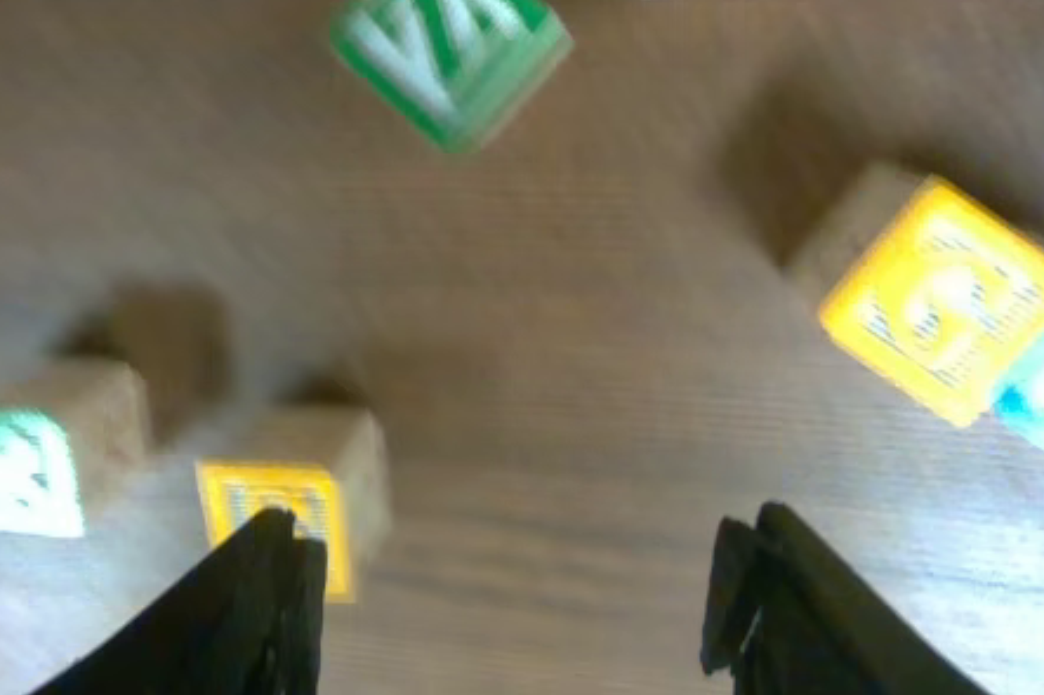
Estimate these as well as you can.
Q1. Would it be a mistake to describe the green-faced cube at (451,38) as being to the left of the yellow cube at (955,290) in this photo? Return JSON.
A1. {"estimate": "no"}

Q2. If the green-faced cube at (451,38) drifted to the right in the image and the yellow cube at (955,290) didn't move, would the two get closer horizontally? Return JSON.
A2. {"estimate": "yes"}

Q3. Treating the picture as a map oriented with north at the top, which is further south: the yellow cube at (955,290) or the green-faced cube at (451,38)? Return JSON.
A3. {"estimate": "the yellow cube"}

